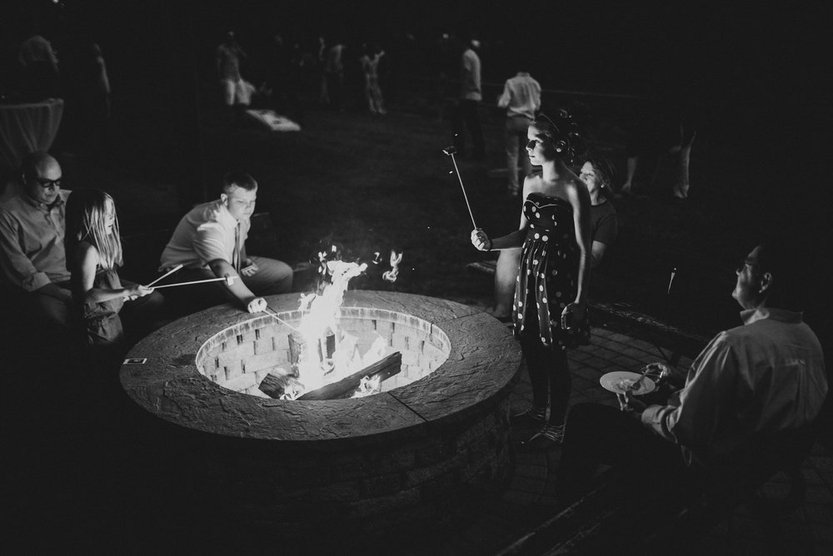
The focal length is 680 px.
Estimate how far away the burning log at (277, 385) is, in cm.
443.4
